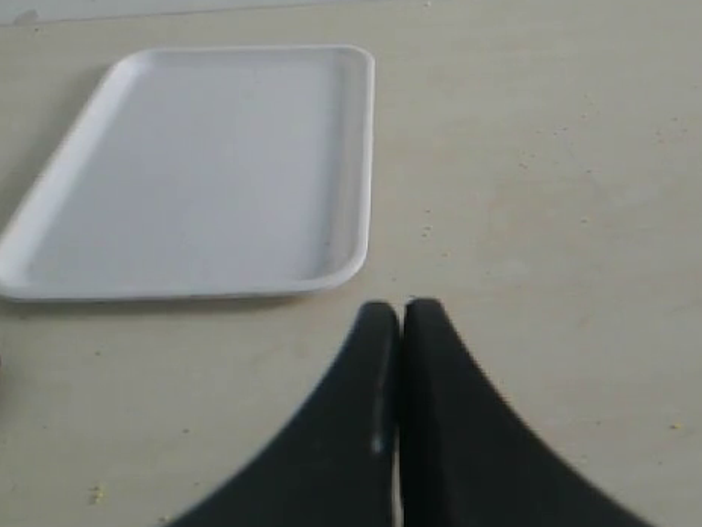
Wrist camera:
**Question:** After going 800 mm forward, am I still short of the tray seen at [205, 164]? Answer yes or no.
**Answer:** No

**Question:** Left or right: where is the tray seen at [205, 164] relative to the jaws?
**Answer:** left

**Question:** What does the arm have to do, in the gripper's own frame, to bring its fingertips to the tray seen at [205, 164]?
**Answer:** Left: 120 mm, down: 96 mm, forward: 333 mm

